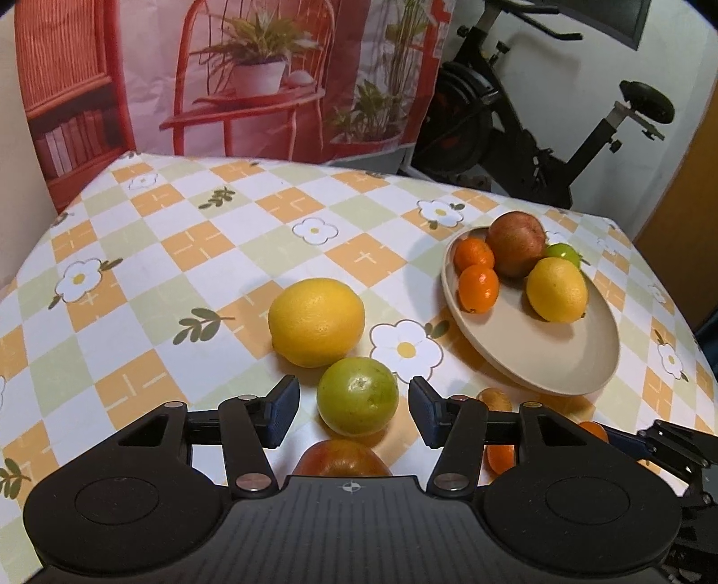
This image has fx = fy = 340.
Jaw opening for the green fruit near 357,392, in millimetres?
46 millimetres
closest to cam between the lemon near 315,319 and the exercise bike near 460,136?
The lemon
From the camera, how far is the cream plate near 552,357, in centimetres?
24.9 centimetres
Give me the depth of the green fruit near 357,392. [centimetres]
17.2 centimetres
